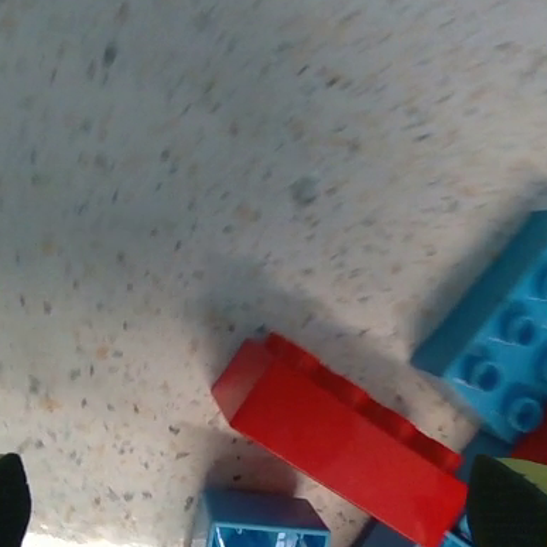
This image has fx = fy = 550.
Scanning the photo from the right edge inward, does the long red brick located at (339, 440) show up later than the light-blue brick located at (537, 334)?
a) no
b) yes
b
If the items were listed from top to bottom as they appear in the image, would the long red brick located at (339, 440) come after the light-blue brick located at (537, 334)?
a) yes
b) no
a
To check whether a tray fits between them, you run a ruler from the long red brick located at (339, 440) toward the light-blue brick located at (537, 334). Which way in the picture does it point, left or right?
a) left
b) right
b
